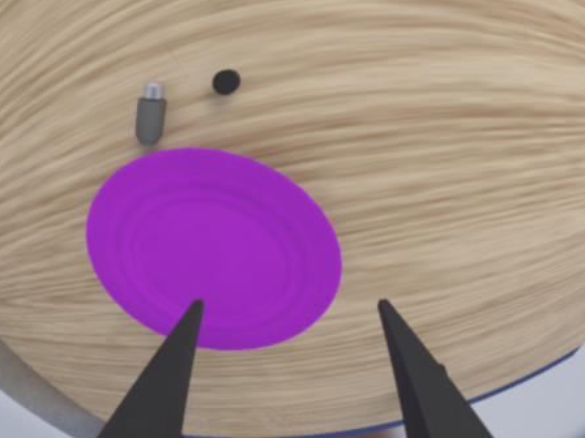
Q1. Which is further off, point column 397, row 280 or the plug at pixel column 150, row 114?
1) point column 397, row 280
2) the plug at pixel column 150, row 114
A1. 1

Q2. Hey, which is nearer the camera, the cap at pixel column 226, row 81 or the plate at pixel column 213, row 247?
1) the cap
2) the plate
A2. 1

Q3. Please tell me the depth of point column 167, row 163 as seen from the camera.
1) 0.207 meters
2) 1.450 meters
3) 0.396 meters
4) 0.758 meters
A3. 1

Q4. which one closer to camera, point column 526, row 231 or point column 500, row 150?
1) point column 526, row 231
2) point column 500, row 150
A4. 2

Q5. Give the 3D distance separating the plate at pixel column 213, row 247 and the plug at pixel column 150, row 114.
1) 0.277 meters
2) 0.137 meters
A5. 2

